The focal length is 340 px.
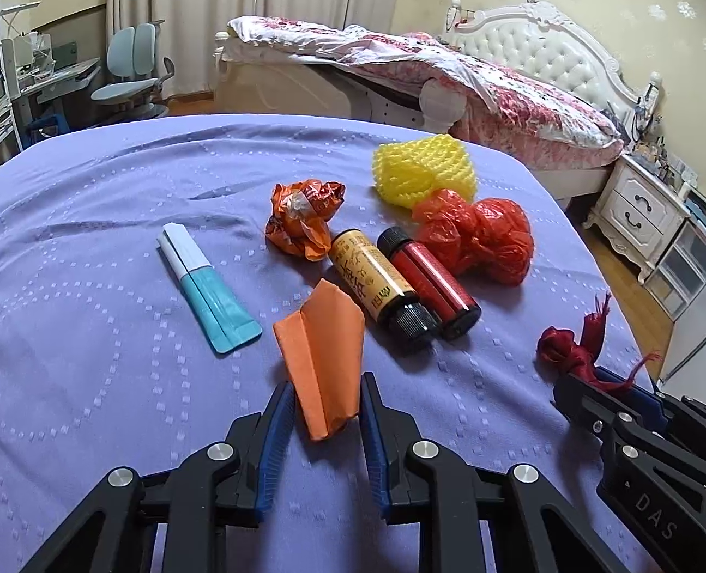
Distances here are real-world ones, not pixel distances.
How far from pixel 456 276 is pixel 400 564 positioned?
15.6cm

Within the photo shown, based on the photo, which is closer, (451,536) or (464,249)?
(451,536)

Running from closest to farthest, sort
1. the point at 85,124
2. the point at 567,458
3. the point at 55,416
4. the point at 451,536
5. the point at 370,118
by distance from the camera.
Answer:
the point at 451,536 → the point at 55,416 → the point at 567,458 → the point at 370,118 → the point at 85,124

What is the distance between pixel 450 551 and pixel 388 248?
15.5 cm

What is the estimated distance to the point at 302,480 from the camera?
0.346 feet

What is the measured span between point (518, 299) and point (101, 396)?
230 millimetres

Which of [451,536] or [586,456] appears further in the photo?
[586,456]

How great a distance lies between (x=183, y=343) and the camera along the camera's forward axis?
137 mm

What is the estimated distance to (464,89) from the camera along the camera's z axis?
510 millimetres

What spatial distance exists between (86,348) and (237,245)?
0.342 feet

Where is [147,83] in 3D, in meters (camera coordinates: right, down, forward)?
(-1.230, -1.301, 1.505)

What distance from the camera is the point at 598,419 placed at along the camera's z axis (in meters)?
0.103

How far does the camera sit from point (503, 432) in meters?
0.128

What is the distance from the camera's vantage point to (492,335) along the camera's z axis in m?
0.167

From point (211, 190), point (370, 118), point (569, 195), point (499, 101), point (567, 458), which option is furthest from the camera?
point (569, 195)

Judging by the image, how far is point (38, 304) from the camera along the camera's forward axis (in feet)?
0.425

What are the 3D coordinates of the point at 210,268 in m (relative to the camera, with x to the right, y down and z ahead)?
(-0.074, -0.010, 0.163)

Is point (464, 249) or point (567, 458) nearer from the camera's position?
point (567, 458)

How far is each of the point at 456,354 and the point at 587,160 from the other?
5.048 ft

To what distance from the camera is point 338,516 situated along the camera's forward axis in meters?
0.098

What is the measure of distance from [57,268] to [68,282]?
0.022 m

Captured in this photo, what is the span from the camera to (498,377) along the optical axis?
0.484ft

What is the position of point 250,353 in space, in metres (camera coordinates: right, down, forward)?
(-0.045, 0.029, 0.140)
